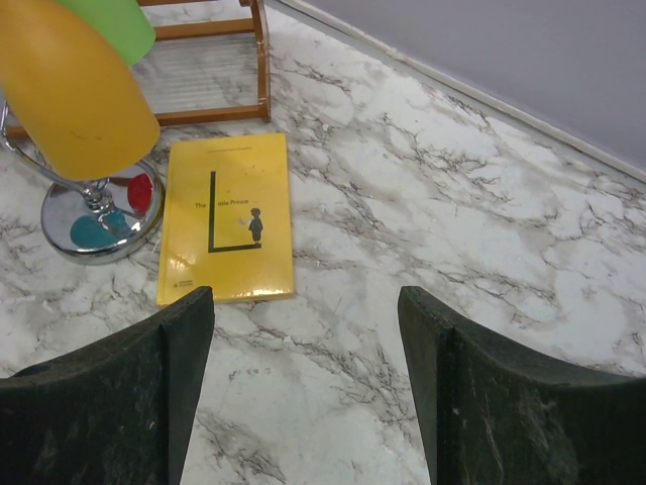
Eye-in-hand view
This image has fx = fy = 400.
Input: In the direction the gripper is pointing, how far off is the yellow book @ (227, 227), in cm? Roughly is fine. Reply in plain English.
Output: Along where the gripper points, the separation between its tips and the yellow book @ (227, 227) is 23 cm.
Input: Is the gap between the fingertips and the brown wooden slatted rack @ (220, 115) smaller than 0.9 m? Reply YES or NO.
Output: YES
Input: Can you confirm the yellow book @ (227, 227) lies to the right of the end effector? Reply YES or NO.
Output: NO
